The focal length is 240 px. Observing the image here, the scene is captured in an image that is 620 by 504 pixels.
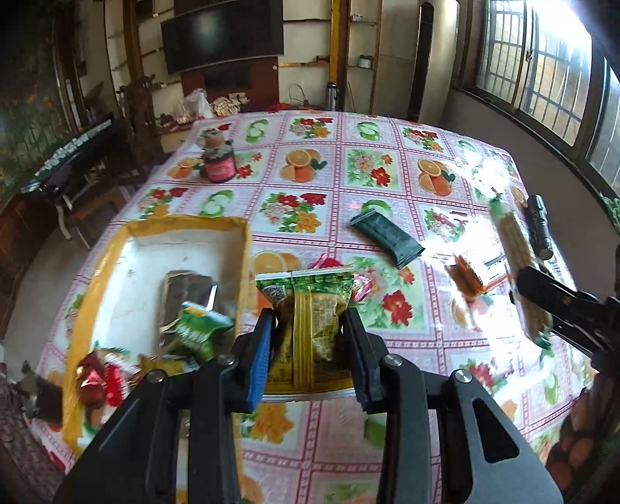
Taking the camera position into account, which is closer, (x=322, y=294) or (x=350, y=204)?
(x=322, y=294)

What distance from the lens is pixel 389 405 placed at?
6.3 cm

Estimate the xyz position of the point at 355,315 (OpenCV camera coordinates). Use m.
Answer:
(0.022, 0.027, 0.106)

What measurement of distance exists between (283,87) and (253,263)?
7.474 feet

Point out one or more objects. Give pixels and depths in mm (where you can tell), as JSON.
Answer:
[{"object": "dark green packet", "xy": [387, 236], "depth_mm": 283}, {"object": "silvery packet", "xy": [186, 287], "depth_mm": 218}, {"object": "floral-and-fruit tablecloth", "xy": [348, 166], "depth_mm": 388}, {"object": "pink-labelled jar", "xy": [219, 163], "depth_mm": 351}, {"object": "yellow-rimmed white box", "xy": [240, 248]}, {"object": "black torch", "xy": [540, 228]}]

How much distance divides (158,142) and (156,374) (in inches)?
70.94

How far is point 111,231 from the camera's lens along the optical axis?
29.6 centimetres

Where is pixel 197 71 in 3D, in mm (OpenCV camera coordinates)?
(-1098, -1842, 1656)

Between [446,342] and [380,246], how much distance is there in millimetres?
139

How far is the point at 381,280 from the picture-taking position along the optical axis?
25.4 cm

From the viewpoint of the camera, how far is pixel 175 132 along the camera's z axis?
5.834 ft

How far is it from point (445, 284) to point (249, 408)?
26.0 centimetres

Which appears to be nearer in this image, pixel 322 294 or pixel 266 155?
pixel 322 294

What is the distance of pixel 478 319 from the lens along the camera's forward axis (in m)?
0.217

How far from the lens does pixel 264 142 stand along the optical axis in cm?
44.2

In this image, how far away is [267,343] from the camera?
95mm

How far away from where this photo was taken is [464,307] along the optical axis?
228mm

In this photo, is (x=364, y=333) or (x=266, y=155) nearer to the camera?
(x=364, y=333)
